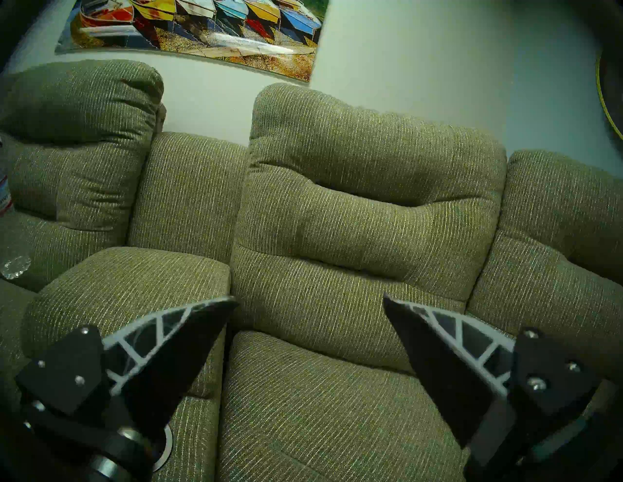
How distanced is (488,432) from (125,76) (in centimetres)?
83.8

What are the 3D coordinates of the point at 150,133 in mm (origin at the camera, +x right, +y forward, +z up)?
(-452, 619, 295)

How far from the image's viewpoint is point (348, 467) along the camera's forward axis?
284 millimetres

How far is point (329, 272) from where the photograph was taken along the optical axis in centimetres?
59.5

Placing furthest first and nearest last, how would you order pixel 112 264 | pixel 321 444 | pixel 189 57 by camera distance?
pixel 189 57
pixel 112 264
pixel 321 444

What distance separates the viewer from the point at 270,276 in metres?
0.585

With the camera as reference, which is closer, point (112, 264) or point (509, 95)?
point (112, 264)

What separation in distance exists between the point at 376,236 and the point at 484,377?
0.516 meters

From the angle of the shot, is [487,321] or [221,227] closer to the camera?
[487,321]

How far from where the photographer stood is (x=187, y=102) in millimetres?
857

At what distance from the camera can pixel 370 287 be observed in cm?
56.9

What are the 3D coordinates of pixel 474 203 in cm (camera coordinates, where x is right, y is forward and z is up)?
(40.3, 53.2, 7.9)

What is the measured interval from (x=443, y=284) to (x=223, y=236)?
23.36 inches

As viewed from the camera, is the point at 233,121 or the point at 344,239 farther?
the point at 233,121

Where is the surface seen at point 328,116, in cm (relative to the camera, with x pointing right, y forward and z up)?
(5.3, 58.1, 30.4)

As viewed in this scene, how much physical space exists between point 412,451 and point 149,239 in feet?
2.500

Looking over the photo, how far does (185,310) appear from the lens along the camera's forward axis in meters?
0.082

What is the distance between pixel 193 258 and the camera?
0.541 meters

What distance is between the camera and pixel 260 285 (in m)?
0.580

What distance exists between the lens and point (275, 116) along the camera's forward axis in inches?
23.67

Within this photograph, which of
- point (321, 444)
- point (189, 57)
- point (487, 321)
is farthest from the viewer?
point (189, 57)

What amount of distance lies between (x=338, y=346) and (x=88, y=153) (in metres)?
0.777

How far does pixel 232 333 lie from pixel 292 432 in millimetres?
342
